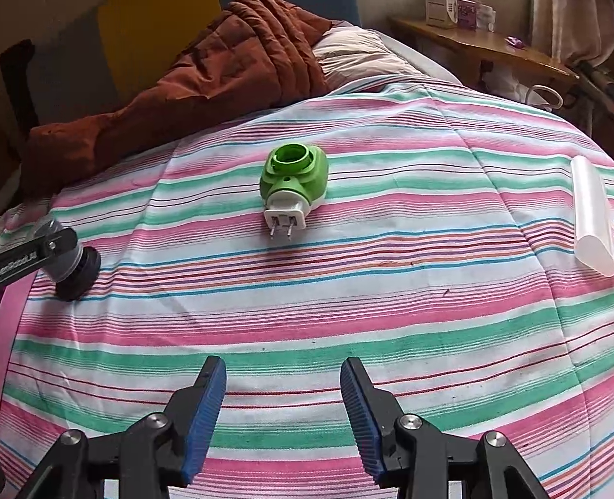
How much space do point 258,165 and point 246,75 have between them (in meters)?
0.158

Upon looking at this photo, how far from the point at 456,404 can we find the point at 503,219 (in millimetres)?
154

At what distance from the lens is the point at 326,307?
17.8 cm

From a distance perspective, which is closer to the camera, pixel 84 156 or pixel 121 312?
pixel 121 312

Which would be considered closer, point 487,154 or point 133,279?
point 133,279

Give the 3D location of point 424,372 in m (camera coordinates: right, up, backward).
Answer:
(0.065, -0.064, -0.144)

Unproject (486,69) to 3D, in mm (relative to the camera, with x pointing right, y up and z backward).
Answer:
(547, 557, -663)

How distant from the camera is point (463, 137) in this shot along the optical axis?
0.283 meters

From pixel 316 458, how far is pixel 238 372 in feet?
0.215

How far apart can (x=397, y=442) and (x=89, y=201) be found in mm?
383

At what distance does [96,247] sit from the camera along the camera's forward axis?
23.9 cm

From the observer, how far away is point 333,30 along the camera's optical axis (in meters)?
0.516

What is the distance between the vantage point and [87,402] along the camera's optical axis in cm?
14.2

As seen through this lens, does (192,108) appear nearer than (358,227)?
No

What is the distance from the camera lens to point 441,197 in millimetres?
229

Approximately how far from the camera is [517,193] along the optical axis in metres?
0.224

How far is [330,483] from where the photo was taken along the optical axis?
4.35 inches

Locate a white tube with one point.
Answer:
(592, 217)
